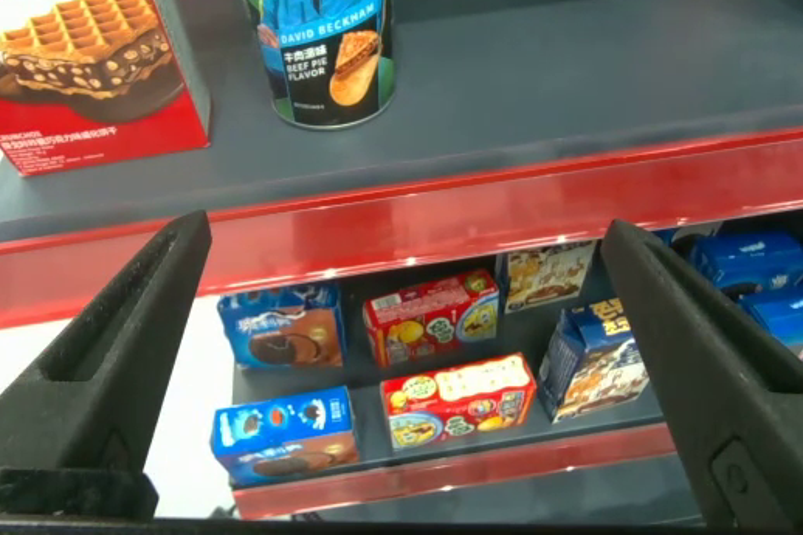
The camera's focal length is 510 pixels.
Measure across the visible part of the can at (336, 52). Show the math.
True size ≈ 5.9 cm
Edge pixels: (261, 52), (392, 52)
Apparent size = 392 - 261 = 131 px
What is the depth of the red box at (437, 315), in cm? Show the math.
True size ≈ 15.1 cm
Edge pixels: (370, 335), (498, 299)
Apparent size = sqrt((498 - 370)^2 + (335 - 299)^2) = 133 px
Distance from the camera = focal length * true size / apparent size = 510 * 15.1 / 133 = 57.9 cm
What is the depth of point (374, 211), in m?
0.220
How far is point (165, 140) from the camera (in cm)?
23.4
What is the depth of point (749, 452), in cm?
7.6
